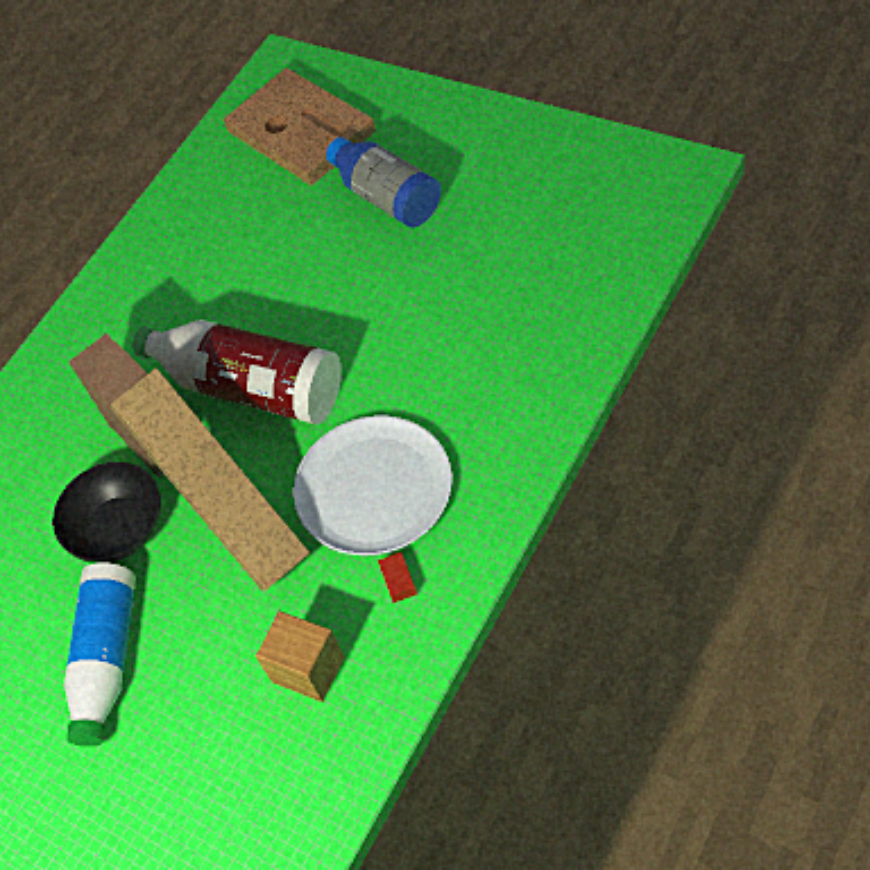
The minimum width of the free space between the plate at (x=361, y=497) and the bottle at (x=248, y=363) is 1.3 centimetres.
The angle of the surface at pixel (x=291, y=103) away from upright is 89°.
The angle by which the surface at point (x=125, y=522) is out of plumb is 90°.
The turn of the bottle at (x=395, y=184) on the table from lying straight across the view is 44°.
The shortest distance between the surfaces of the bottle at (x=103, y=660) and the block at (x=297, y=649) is 12.7 centimetres.
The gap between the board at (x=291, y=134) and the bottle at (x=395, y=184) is 0.8 centimetres.
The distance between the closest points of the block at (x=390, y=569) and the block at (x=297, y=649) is 6.3 centimetres.
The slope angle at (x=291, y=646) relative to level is 0°.
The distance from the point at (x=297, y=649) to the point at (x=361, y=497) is 18.3 centimetres.
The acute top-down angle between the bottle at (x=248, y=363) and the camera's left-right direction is 22°.
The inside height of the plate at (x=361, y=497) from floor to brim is 1.1 centimetres.
